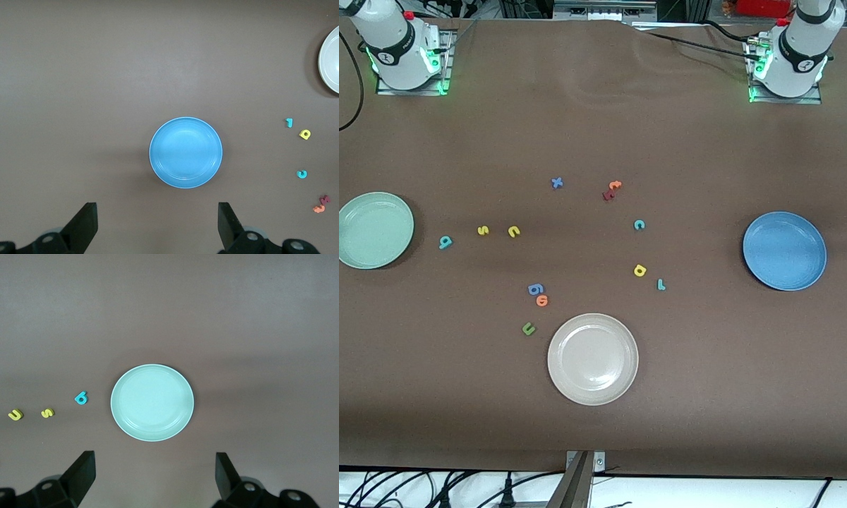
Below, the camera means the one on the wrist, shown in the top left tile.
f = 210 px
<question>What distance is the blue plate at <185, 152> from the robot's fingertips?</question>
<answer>41.0 cm</answer>
